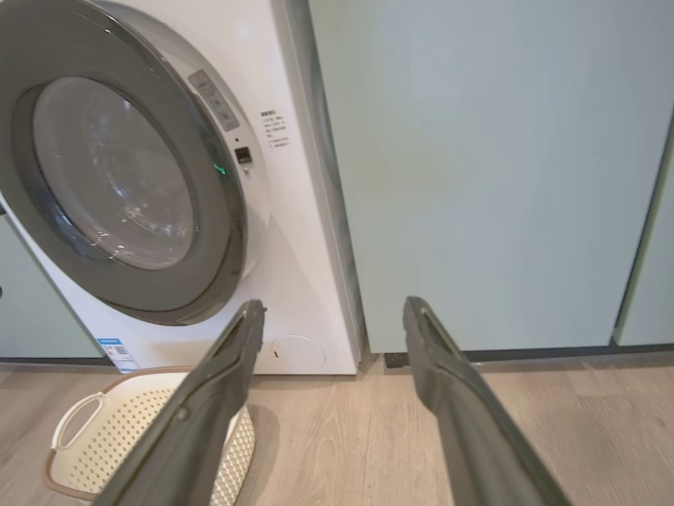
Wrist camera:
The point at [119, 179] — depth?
56.7 centimeters.

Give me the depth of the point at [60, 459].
51.2 centimeters.

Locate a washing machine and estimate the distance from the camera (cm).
[295, 239], 54.6 centimeters

